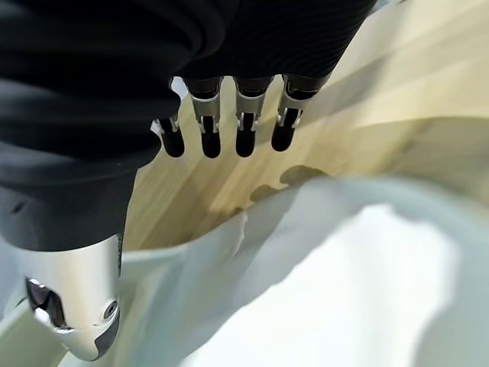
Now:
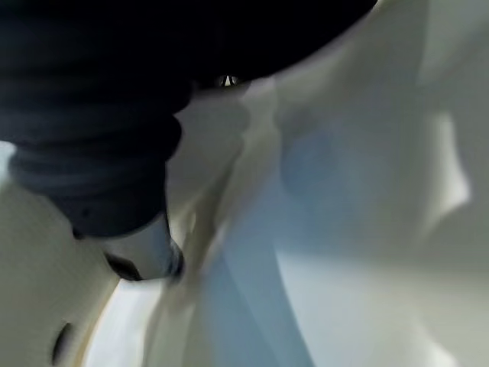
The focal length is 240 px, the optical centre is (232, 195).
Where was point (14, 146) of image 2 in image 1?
out of view
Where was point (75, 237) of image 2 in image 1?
on the gripper
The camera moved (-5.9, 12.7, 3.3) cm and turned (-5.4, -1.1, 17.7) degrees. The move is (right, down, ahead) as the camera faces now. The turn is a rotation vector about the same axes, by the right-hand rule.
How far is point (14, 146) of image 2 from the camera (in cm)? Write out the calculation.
In image 1: out of view, so can't triangulate
Estimated depth ≈ 9.1 cm
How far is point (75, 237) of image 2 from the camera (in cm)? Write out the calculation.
In image 1: it moves with the camera, so can't triangulate
Estimated depth ≈ 10.7 cm
